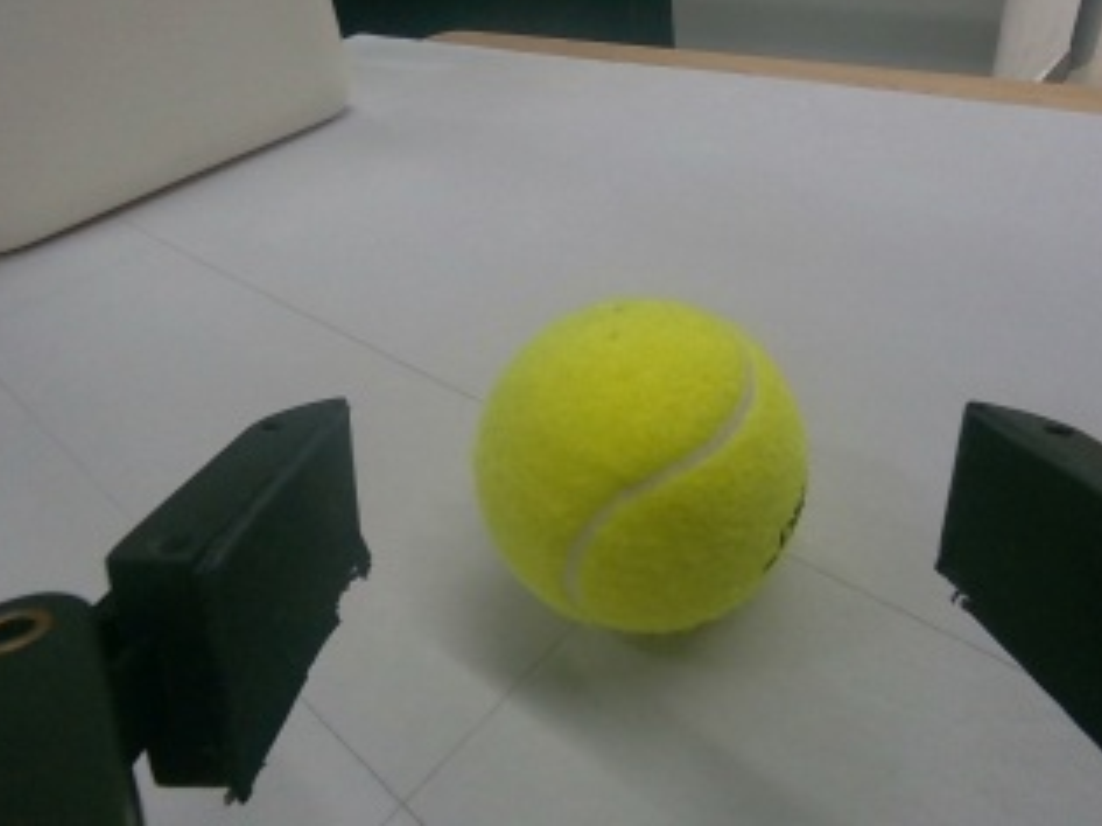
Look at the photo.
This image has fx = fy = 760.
**the depth at the ball? Reply in plain English.**
The ball is at a depth of 12.6 cm.

**the ball, width
Reply in plain English.**
Measured across, the ball comes to 6.2 cm.

